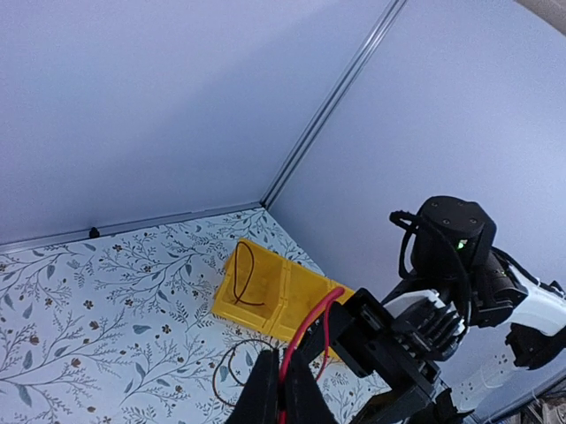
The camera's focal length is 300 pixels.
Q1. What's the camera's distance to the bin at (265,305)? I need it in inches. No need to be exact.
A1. From the viewpoint of this photo, the bin at (265,305) is 24 inches away.

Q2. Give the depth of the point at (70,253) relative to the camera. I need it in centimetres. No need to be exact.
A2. Measured from the camera, the point at (70,253) is 46 centimetres away.

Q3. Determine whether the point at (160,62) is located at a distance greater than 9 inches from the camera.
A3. yes

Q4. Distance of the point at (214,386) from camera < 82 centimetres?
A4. yes

